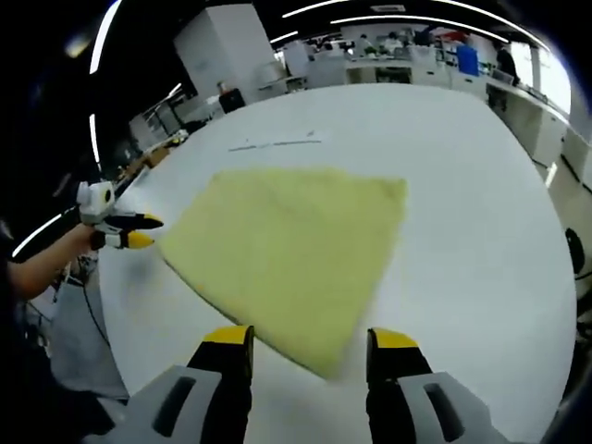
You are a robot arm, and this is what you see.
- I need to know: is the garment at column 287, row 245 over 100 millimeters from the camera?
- Yes
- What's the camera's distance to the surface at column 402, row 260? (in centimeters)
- About 16.1 centimeters
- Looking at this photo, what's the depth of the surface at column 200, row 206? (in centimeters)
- About 32.8 centimeters
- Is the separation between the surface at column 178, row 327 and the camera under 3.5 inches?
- No
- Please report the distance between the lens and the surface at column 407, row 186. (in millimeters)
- About 213 millimeters
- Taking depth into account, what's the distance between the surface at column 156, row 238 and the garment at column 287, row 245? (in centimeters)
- About 32.2 centimeters
